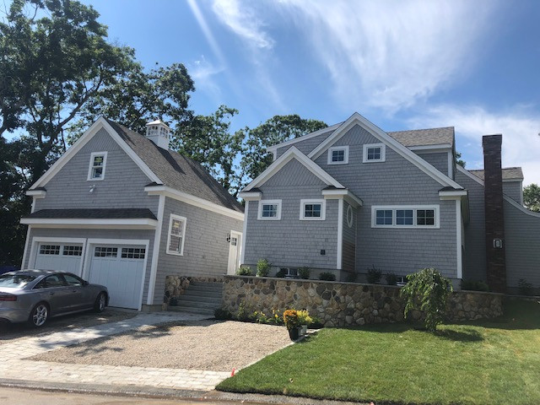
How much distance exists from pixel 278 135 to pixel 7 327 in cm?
2827

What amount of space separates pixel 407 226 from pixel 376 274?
230 centimetres

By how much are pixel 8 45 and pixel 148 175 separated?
1357 centimetres

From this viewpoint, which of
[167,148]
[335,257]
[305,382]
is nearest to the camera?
[305,382]

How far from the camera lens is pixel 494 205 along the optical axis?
18.9 meters

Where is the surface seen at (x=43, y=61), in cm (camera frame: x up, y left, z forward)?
(805, 1290, 2366)

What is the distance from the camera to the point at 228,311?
14.3m

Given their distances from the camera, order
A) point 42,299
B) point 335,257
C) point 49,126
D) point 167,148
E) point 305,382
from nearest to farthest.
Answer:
point 305,382 → point 42,299 → point 335,257 → point 167,148 → point 49,126

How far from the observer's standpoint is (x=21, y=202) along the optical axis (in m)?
24.2

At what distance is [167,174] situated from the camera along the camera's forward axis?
18359 mm

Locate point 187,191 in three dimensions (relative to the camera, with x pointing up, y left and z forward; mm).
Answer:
(464, 3618, 18266)

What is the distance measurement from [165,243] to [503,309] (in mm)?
13130

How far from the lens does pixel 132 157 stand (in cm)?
1784

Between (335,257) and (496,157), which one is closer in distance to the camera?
(335,257)

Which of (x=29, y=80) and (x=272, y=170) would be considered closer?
(x=272, y=170)

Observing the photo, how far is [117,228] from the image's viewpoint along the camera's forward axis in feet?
55.6

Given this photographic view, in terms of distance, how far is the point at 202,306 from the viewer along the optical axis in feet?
53.7

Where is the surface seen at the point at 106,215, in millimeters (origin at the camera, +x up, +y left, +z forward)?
(-535, 6683, 17000)

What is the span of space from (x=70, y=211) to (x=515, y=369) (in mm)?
17217

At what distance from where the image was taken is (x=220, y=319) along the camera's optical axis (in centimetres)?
1412

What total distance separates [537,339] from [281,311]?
7.13 meters

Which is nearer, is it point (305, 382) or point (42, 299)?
point (305, 382)

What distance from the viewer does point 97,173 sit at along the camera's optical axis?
1880 cm
